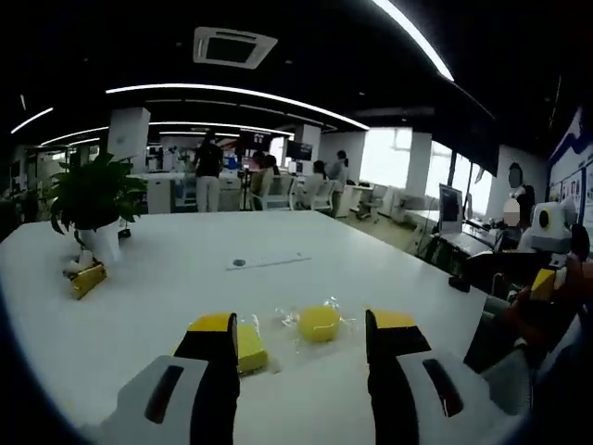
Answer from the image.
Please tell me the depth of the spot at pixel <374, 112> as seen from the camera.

Close to 415.0 centimetres.

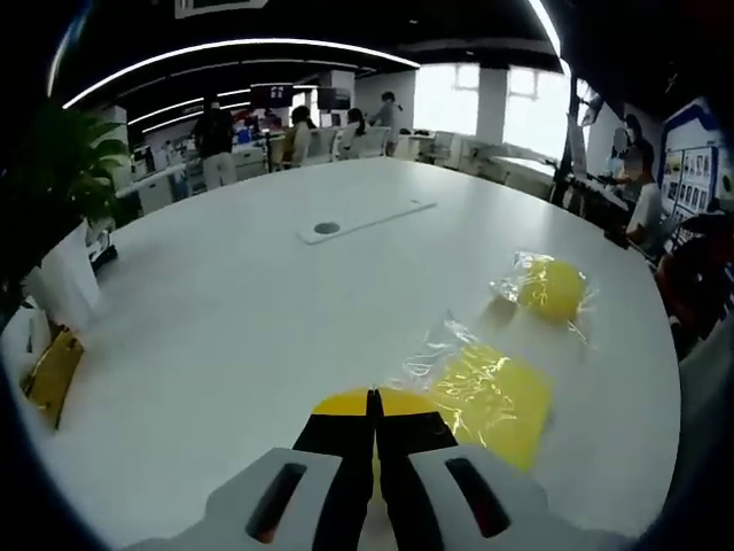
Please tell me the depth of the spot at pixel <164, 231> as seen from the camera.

Close to 40.2 centimetres.

